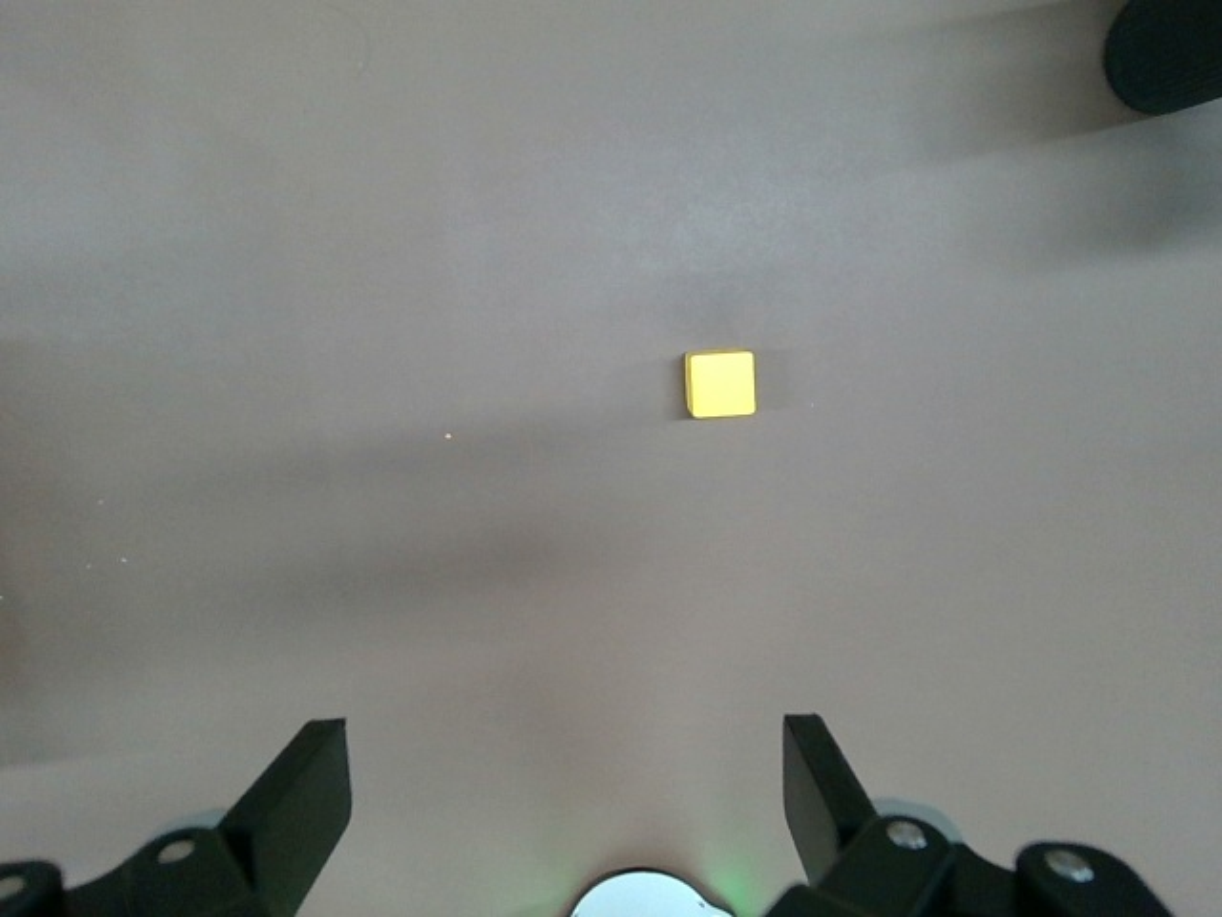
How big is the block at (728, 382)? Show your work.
Real span ≈ 5.4 cm
Edges: (685, 385), (754, 381)
Apparent span = √((754 − 685)² + (385 − 381)²) = 69 px
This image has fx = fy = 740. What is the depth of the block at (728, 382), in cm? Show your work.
Depth = focal length × real span ÷ apparent span = 740 × 5.4 ÷ 69 = 57.9 cm
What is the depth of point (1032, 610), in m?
0.673
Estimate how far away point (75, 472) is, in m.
0.642
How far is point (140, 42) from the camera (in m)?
0.573
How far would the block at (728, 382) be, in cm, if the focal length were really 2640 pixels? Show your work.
Depth = focal length × real span ÷ apparent span = 2640 × 5.4 ÷ 69 = 206.6 cm
